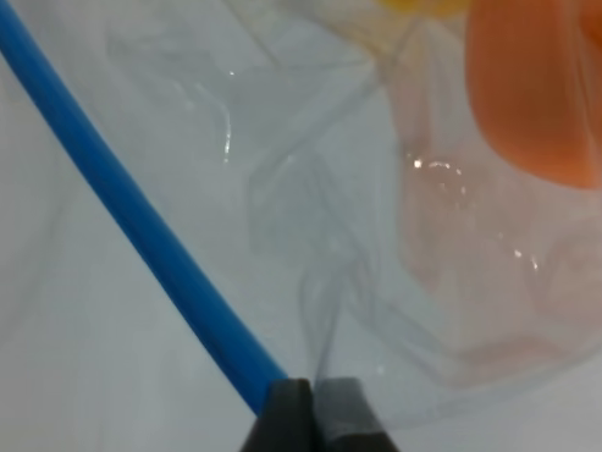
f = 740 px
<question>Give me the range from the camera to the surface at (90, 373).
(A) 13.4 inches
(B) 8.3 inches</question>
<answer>A</answer>
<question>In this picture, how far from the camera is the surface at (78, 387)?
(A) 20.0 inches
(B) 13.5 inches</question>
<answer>B</answer>
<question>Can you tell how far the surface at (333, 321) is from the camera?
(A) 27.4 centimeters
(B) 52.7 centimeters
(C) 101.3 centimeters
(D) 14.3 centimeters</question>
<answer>A</answer>
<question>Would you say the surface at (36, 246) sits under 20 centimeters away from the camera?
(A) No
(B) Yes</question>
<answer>A</answer>
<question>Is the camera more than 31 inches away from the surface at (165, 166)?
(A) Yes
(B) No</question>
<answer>B</answer>
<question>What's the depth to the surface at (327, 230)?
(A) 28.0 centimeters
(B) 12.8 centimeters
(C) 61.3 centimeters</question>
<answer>A</answer>
